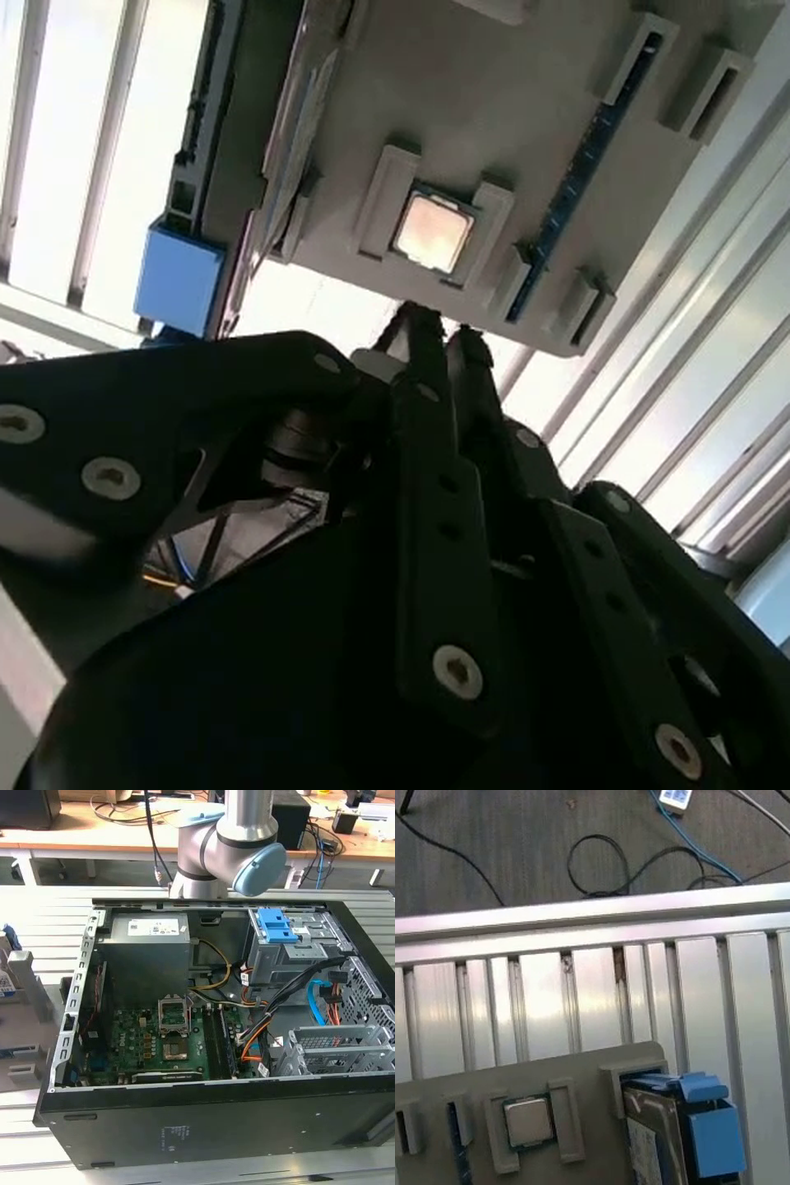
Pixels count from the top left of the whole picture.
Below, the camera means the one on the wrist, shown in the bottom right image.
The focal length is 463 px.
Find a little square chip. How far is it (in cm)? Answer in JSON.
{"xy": [528, 1121], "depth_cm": 32.8}
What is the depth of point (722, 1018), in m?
0.351
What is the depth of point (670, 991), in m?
0.354
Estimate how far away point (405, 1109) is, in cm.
31.4
